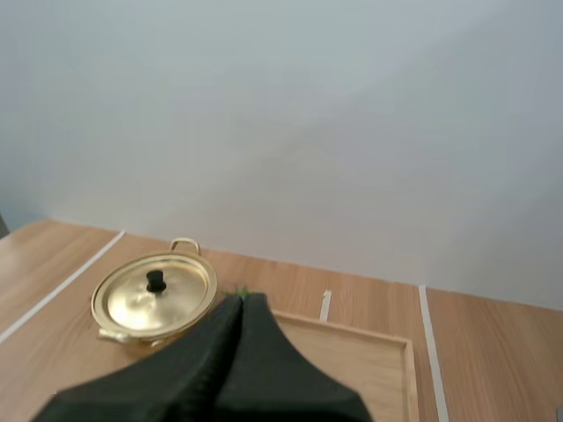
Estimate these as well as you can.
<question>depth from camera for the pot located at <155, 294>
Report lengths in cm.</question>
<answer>Maybe 47.0 cm.</answer>
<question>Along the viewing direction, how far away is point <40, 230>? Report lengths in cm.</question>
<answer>Somewhere near 72.4 cm.</answer>
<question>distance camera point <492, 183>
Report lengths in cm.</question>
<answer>It's 50.3 cm away.</answer>
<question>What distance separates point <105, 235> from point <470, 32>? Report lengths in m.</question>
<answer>0.734 m or so.</answer>
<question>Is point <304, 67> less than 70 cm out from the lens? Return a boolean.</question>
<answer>True</answer>
